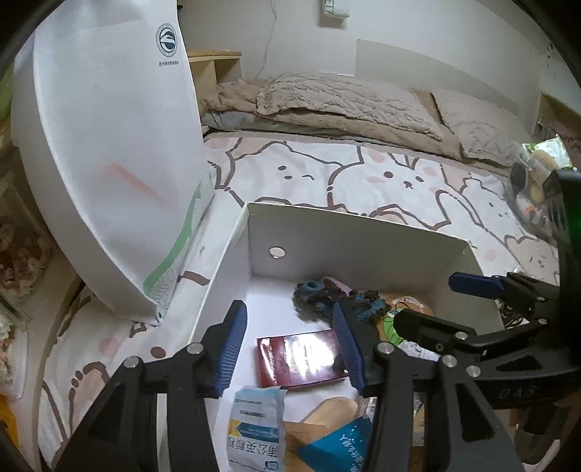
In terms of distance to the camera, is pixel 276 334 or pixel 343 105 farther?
pixel 343 105

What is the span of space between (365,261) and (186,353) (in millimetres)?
218

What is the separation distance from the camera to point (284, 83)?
1.933ft

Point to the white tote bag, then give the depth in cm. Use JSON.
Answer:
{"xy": [109, 163], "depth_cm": 13.1}

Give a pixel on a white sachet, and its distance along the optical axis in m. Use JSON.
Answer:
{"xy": [256, 421], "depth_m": 0.143}

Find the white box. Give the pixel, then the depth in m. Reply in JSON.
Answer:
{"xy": [363, 251], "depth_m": 0.237}

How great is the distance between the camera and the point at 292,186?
0.432 metres

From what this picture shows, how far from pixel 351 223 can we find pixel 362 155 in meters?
0.418

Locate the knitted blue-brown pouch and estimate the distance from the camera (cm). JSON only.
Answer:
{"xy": [327, 294], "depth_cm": 23.3}

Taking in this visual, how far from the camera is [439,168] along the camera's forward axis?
20.70 inches

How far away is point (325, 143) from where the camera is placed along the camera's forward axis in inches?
22.87

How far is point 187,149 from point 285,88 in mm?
534

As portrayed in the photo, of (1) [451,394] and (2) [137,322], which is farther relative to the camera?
(2) [137,322]

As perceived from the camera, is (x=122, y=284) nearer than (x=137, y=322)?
Yes

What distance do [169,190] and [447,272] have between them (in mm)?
348

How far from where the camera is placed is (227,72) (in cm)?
82.5

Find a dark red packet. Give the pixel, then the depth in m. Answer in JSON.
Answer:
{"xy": [301, 358], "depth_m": 0.197}

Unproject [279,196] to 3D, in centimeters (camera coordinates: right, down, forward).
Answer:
(-1.6, -9.8, 40.9)

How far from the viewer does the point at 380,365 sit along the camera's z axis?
66mm

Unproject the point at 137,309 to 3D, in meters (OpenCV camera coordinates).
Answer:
(-0.176, 0.071, 0.212)

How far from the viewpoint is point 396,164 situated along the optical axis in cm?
51.8

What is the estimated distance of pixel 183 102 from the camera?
0.667ft
